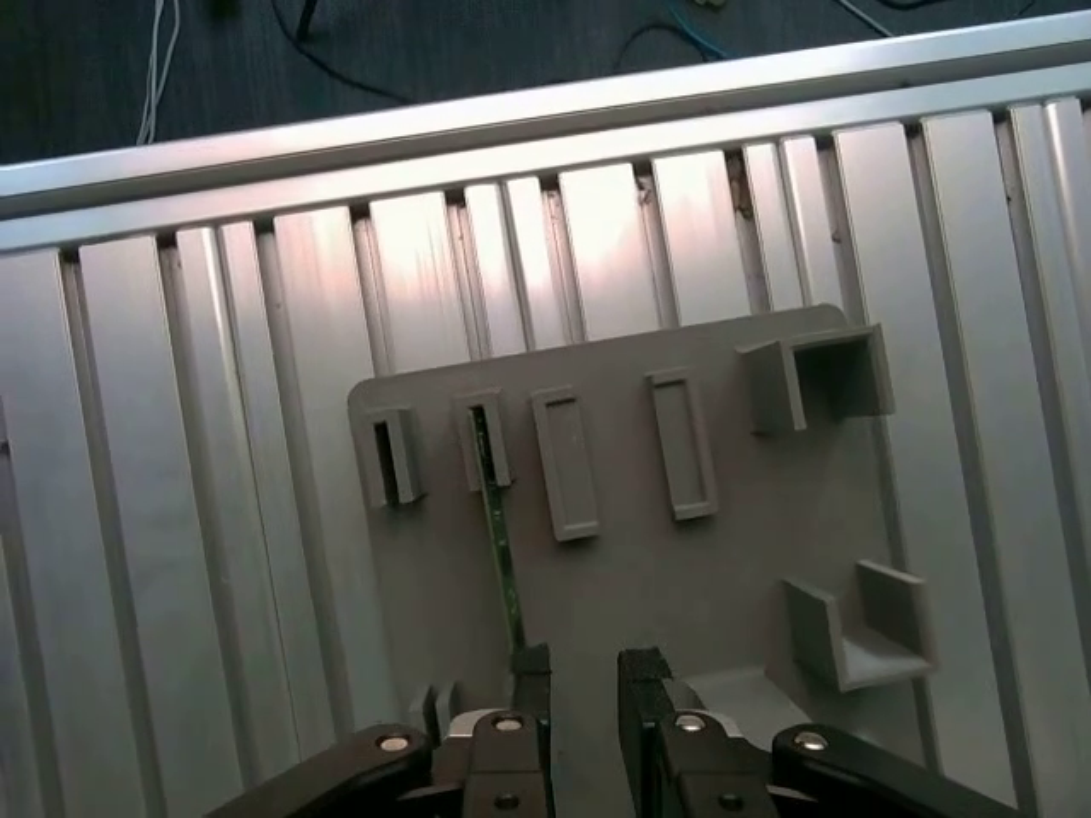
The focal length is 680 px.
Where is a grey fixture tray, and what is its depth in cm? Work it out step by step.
Pixel: (687, 472)
Edges: (386, 615), (888, 532)
Span in pixels = sqrt((888 - 386)^2 + (615 - 532)^2) = 509 px
True span ≈ 20.7 cm
Depth = focal length * true span / span in pixels = 680 * 20.7 / 509 = 27.7 cm
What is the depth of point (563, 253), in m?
0.284
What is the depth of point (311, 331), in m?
0.277
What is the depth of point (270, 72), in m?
1.110
